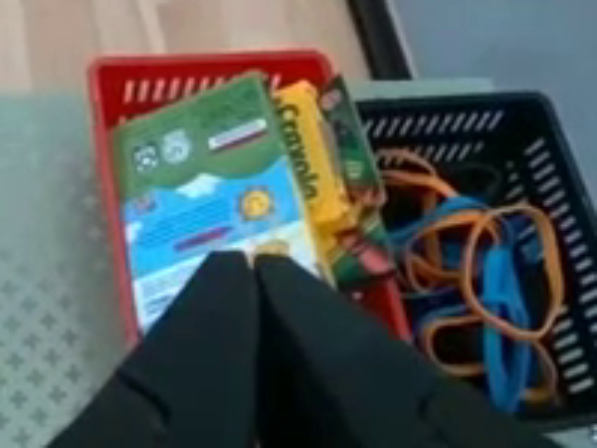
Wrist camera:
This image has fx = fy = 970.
<question>What's the z-distance of the point at (37, 123) from the camera, in millimetres?</question>
<answer>448 mm.</answer>
<question>Judging by depth only, is the point at (249, 333) nearer to the viewer than the point at (350, 282)?</question>
<answer>Yes.</answer>
<question>What's the camera depth reading for the point at (219, 306), in millimetres?</question>
<answer>91 mm.</answer>
<question>Find the distance between the point at (592, 109) and the camera. Measure in millimetres.</question>
<answer>1978 mm.</answer>
<question>Could you work out the distance between the point at (207, 270) and the point at (37, 123), in millimetres?</question>
<answer>368 mm.</answer>
<question>Is the point at (341, 383) or the point at (207, 270) the nearer one?</question>
<answer>The point at (341, 383).</answer>
